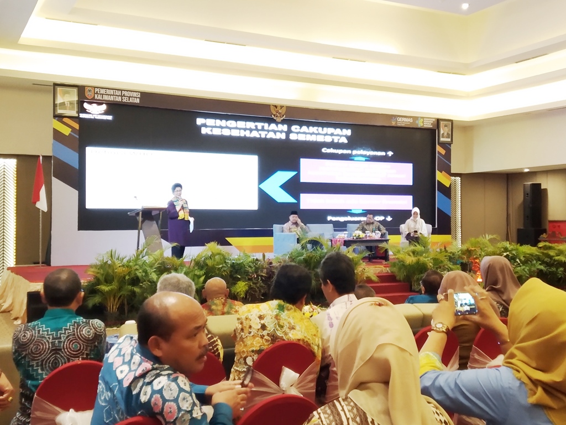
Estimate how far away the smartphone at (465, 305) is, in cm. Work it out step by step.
Opposite edges: (454, 303), (475, 304)
Physical size parallel to the image plane: about 6.8 cm
Apparent size = sqrt((475 - 454)^2 + (304 - 303)^2) = 21 px
Focal length: about 420 px
Depth = focal length * physical size / apparent size = 420 * 6.8 / 21 = 136.0 cm
